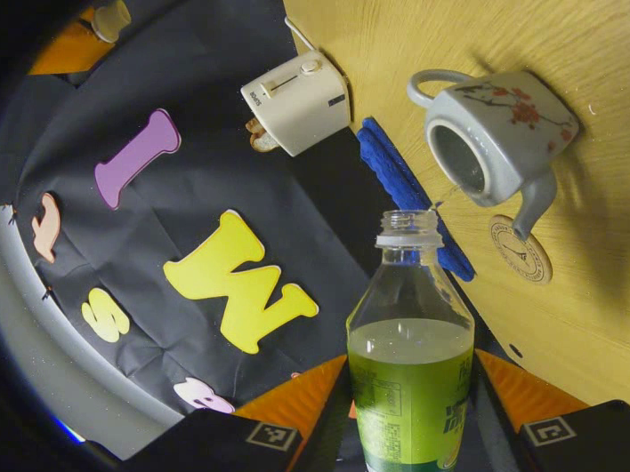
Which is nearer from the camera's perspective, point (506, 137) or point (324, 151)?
point (506, 137)

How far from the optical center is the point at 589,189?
9.6cm

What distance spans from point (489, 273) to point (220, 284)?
1.924 feet

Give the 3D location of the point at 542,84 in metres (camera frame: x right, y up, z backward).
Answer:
(0.095, 0.083, -0.081)

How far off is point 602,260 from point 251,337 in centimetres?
74.7

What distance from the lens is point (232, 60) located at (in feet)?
1.664

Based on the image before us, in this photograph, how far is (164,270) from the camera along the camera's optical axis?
0.679 meters

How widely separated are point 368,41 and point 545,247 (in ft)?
0.977

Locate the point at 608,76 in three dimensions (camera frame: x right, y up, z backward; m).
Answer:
(0.102, 0.075, -0.046)

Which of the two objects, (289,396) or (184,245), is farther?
(184,245)

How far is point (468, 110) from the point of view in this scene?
0.081 meters

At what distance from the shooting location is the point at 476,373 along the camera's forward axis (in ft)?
0.316

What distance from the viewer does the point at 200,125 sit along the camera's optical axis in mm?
588

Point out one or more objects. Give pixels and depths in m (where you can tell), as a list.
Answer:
- lid [109,19]
- lidless teapot [496,141]: 0.079 m
- coaster [520,250]: 0.214 m

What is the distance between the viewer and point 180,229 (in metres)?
0.650

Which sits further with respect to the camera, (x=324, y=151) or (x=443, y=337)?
(x=324, y=151)

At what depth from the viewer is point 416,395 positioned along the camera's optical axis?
3.49 inches

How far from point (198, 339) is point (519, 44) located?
0.893 m
